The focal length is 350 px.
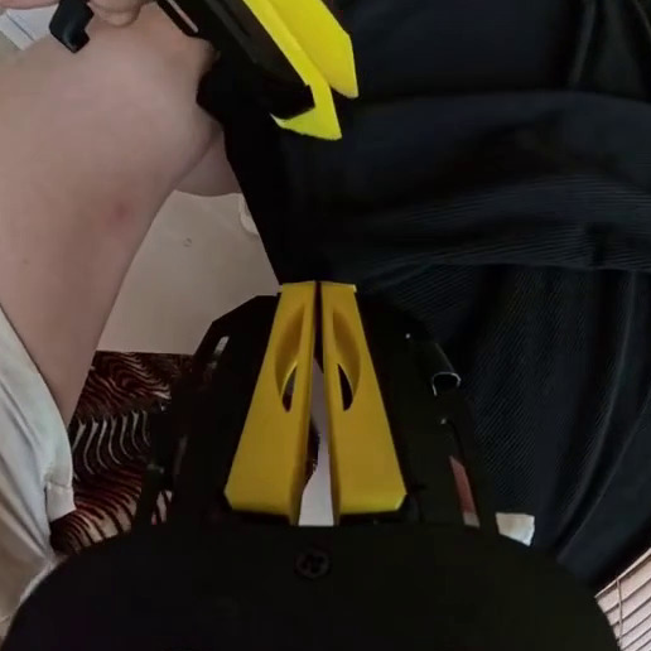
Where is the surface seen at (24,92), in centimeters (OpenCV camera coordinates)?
(-16.6, -12.2, 12.1)

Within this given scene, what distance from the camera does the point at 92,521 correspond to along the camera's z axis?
196mm

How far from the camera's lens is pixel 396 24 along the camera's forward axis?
6.58 inches

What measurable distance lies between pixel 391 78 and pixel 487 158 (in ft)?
0.24

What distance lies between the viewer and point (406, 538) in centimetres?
5.1

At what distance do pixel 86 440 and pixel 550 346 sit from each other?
31.5cm

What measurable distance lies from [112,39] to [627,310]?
33.8 cm

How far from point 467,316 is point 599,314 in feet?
0.24

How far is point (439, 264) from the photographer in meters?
0.16

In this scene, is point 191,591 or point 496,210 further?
point 496,210

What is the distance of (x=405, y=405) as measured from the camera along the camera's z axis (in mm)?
78

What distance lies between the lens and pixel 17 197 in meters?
0.13

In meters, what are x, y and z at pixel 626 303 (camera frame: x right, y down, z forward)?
(0.160, -0.007, 0.148)

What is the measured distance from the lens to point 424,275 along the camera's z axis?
0.545 feet

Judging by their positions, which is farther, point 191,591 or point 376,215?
point 376,215

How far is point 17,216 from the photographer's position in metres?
0.13

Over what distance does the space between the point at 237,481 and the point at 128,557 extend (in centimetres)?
2.5

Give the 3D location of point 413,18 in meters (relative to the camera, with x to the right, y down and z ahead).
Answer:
(0.059, -0.193, 0.166)

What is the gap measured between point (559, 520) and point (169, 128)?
0.33m

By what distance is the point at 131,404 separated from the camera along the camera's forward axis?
11.57 inches
